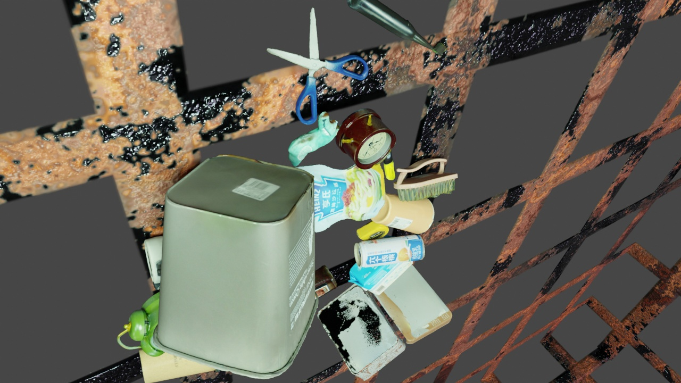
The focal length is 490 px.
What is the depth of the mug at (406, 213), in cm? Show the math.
Edges: (381, 207), (433, 221)
Real size parallel to the image plane ≈ 10.5 cm
Size in the image = √((433 − 381)² + (221 − 207)²) = 54 px
Distance from the camera = focal length × real size ÷ size in the image = 490 × 10.5 ÷ 54 = 95.3 cm
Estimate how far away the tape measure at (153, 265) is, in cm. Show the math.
Edges: (159, 235), (156, 289)
Real size parallel to the image plane ≈ 7.6 cm
Size in the image = √((159 − 156)² + (289 − 235)²) = 54 px
Distance from the camera = focal length × real size ÷ size in the image = 490 × 7.6 ÷ 54 = 69.0 cm
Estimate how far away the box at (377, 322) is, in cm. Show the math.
Edges: (337, 349), (429, 284)
Real size parallel to the image plane ≈ 26.0 cm
Size in the image = √((429 − 337)² + (349 − 284)²) = 113 px
Distance from the camera = focal length × real size ÷ size in the image = 490 × 26.0 ÷ 113 = 112.7 cm
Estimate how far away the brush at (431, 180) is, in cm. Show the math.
Edges: (393, 185), (457, 175)
Real size parallel to the image plane ≈ 12.3 cm
Size in the image = √((457 − 393)² + (185 − 175)²) = 65 px
Distance from the camera = focal length × real size ÷ size in the image = 490 × 12.3 ÷ 65 = 92.7 cm
